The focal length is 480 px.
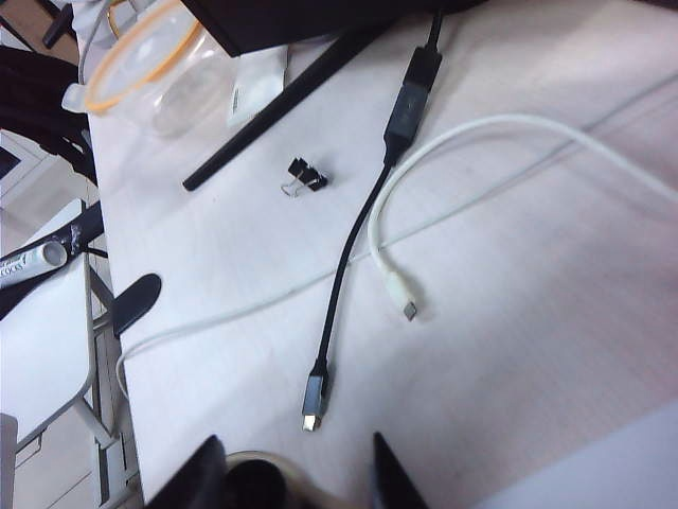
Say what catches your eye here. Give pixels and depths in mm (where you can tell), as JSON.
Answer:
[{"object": "small binder clip", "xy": [304, 176], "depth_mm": 342}, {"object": "black cable", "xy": [344, 258]}, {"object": "clear plastic container", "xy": [160, 64]}, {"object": "white cable", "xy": [425, 151]}]

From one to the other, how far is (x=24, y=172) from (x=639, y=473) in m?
3.567

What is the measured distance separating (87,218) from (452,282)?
126.4cm

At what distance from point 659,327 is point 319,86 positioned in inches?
12.78

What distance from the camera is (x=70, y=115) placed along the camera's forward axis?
1.319 metres

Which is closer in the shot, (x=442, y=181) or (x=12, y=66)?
(x=442, y=181)

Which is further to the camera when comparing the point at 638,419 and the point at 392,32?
the point at 392,32

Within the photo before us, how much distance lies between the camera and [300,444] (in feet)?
0.834

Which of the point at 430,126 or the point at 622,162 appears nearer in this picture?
the point at 622,162

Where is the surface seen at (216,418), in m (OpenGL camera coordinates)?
(-0.077, -0.100, -0.291)

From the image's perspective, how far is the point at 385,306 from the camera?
0.890ft

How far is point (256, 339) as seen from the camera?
12.11 inches

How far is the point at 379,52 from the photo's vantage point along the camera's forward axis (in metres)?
0.404

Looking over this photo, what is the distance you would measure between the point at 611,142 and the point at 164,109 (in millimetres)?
475

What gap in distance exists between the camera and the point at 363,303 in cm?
28.0

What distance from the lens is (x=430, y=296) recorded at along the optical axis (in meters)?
0.260

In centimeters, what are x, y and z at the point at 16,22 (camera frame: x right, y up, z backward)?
(-157.0, 109.8, -228.7)

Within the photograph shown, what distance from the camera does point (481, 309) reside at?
24.2cm
